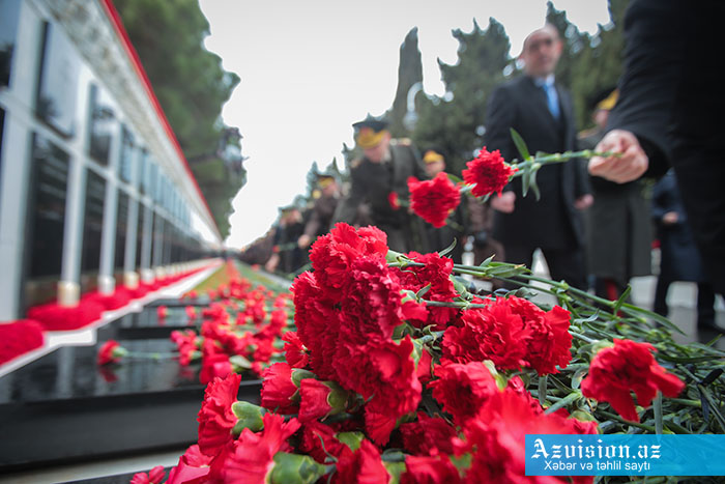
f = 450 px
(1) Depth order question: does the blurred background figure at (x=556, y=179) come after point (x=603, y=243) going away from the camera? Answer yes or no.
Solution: No.
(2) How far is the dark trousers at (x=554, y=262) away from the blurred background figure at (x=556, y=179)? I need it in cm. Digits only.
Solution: 40.8
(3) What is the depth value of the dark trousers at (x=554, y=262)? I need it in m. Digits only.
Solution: 2.256
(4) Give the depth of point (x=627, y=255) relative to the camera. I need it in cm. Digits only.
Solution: 294.1
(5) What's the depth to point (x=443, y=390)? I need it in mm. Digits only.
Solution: 633
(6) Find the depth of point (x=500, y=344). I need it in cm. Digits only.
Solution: 65.0
